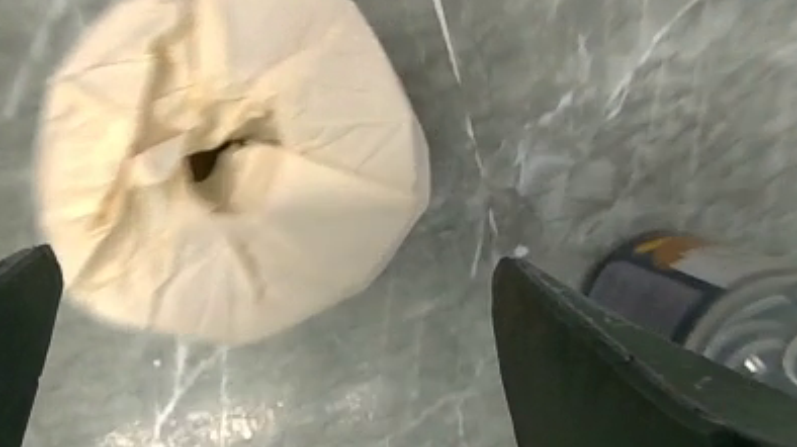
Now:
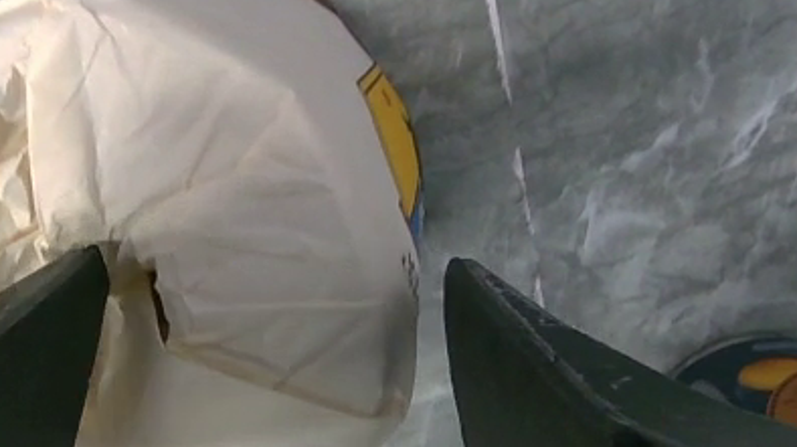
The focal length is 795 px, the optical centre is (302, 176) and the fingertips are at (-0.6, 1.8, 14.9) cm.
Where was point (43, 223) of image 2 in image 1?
[202, 77]
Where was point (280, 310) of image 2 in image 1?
[354, 129]
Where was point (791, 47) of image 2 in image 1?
[635, 37]
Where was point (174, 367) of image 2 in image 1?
[287, 163]
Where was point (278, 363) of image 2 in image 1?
[352, 158]
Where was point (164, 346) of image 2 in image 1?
[286, 156]
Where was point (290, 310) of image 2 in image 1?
[360, 129]
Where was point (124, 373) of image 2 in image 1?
[259, 178]
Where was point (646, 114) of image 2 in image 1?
[550, 86]
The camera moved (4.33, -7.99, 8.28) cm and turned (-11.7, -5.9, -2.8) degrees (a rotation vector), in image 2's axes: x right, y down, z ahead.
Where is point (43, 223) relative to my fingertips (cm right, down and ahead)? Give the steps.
Match in image 1: (202, 77)
Lens distortion: small
Corrected for the turn = (202, 77) rotated by (11.7, 5.9, 2.8) degrees = (291, -96)
Parallax in y = -96 - 223 = -319 px
Pixels from centre = -96 - 176 = -272 px
Depth = (focal length * move down - pixels from centre * move ahead) / parallax = (795 * (-7.99) - (-272) * 8.28) / (-319) = (-6352.05 - (-2252.16)) / (-319) = -4099.89 / (-319) = 12.9 cm
Right of the camera = (x - centre x) * depth / focal length = (43 - 302) * 12.9 / 795 = -4.2 cm
Down from the camera = (y - centre y) * depth / focal length = (223 - 176) * 12.9 / 795 = 0.8 cm
Offset = (right, down, depth) - fingertips = (-4.2, 0.8, 12.9) - (-0.6, 1.8, 14.9) = (-3.6, -1.0, -2.0) cm
If I closed now, would that point be between the fingertips? no
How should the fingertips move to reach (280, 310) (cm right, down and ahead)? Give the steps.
Match in image 1: (354, 129)
Lens distortion: small
Corrected for the turn = (354, 129) rotated by (11.7, 5.9, 2.8) degrees = (447, -35)
Parallax in y = -35 - 310 = -345 px
Pixels from centre = -35 - 176 = -211 px
Depth = (focal length * move down - pixels from centre * move ahead) / parallax = (795 * (-7.99) - (-211) * 8.28) / (-345) = (-6352.05 - (-1747.08)) / (-345) = -4604.97 / (-345) = 13.3 cm
Right of the camera = (x - centre x) * depth / focal length = (280 - 302) * 13.3 / 795 = -0.4 cm
Down from the camera = (y - centre y) * depth / focal length = (310 - 176) * 13.3 / 795 = 2.2 cm
Offset = (right, down, depth) - fingertips = (-0.4, 2.2, 13.3) - (-0.6, 1.8, 14.9) = (0.2, 0.4, -1.6) cm
If I closed now, would that point be between the fingertips? yes
